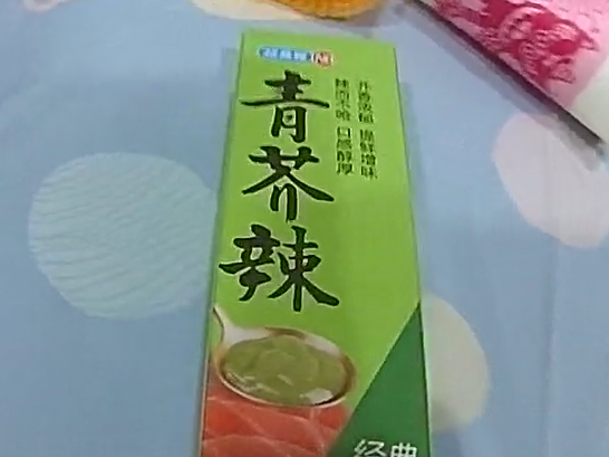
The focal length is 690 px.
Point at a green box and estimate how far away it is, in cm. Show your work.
Pixel: (315, 364)
Endpoints: (205, 367), (424, 367)
Size in pixels = 424 - 205 = 219 px
True size ≈ 3.7 cm
Distance = focal length * true size / size in pixels = 690 * 3.7 / 219 = 11.7 cm
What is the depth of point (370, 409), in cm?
11.2
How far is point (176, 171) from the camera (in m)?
0.17
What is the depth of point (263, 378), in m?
0.11
